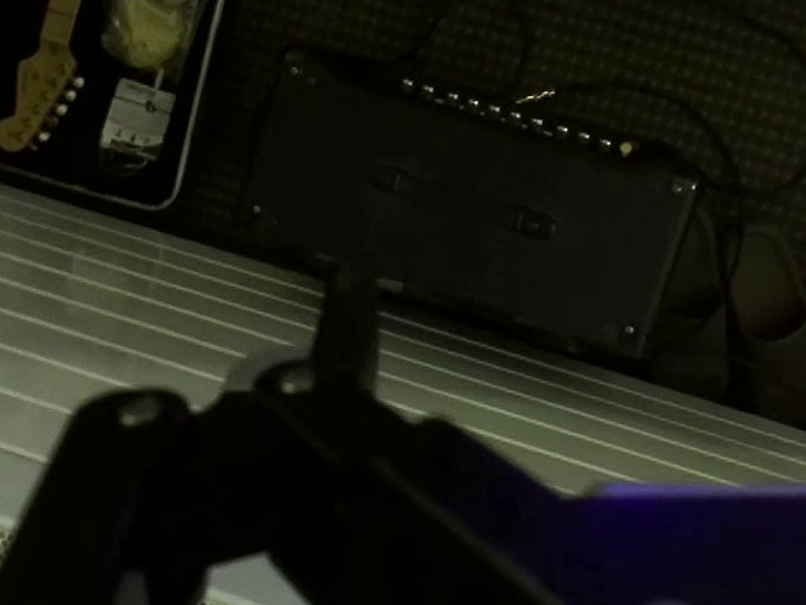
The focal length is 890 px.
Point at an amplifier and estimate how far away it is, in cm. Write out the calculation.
Position in the image: (510, 211)
Edges: (260, 145), (673, 265)
Apparent size = sqrt((673 - 260)^2 + (265 - 145)^2) = 430 px
Real size ≈ 47.2 cm
Depth = focal length * real size / apparent size = 890 * 47.2 / 430 = 97.7 cm
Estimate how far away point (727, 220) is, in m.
1.271
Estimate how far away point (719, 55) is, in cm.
124.3
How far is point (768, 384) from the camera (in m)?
1.289
